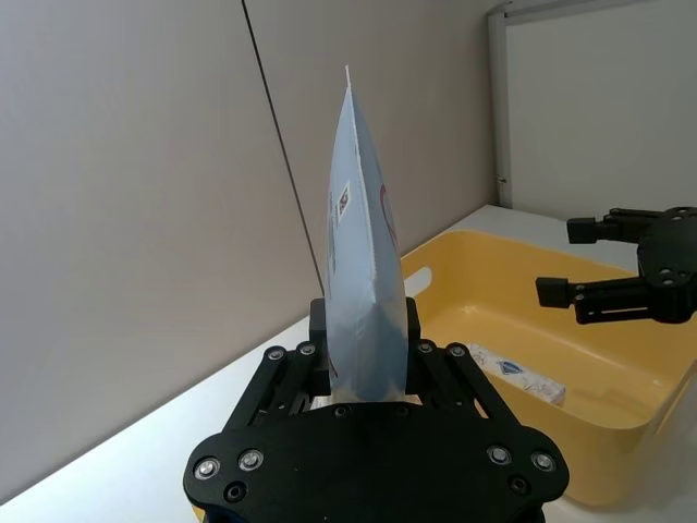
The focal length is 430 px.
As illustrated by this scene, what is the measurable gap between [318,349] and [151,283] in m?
0.42

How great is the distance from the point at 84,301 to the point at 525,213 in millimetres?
771

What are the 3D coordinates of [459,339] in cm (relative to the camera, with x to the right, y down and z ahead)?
(14.9, 10.2, 56.9)

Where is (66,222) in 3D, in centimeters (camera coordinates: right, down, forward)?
(-28.4, -4.0, 43.0)

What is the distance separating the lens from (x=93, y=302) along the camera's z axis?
0.47m

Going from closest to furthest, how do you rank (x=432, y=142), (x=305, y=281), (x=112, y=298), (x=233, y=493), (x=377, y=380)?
(x=233, y=493) < (x=377, y=380) < (x=112, y=298) < (x=305, y=281) < (x=432, y=142)

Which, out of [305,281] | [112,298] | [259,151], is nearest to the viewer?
[112,298]

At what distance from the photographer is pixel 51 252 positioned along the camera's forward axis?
42.8 cm

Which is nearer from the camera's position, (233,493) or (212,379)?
(233,493)

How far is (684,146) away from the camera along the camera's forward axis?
60.9 cm

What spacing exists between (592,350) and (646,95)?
39.2cm

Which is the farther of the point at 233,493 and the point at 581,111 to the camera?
the point at 581,111

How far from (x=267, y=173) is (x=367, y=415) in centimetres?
49.8

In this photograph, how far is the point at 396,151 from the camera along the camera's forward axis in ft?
2.36

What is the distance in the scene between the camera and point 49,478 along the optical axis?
0.48m

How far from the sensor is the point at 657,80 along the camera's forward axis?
0.60m

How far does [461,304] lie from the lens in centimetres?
61.3

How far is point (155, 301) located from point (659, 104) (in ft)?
2.42

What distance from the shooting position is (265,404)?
135 mm

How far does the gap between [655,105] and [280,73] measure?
20.97 inches

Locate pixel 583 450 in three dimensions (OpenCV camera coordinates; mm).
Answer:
(175, 139, 314)

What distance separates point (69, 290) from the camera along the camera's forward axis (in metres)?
0.45

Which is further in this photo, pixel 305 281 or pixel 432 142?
pixel 432 142
